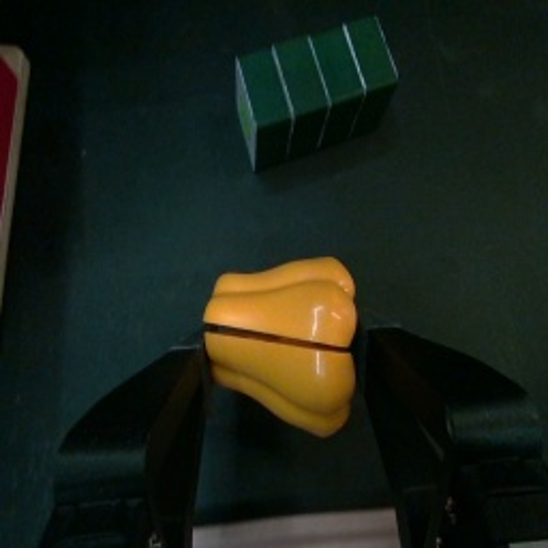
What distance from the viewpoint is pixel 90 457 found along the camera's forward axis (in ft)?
0.228

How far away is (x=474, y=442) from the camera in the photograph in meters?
0.072

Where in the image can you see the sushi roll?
[317, 86]

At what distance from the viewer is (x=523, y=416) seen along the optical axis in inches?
2.87

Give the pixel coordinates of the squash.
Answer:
(285, 343)

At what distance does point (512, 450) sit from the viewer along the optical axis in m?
0.072
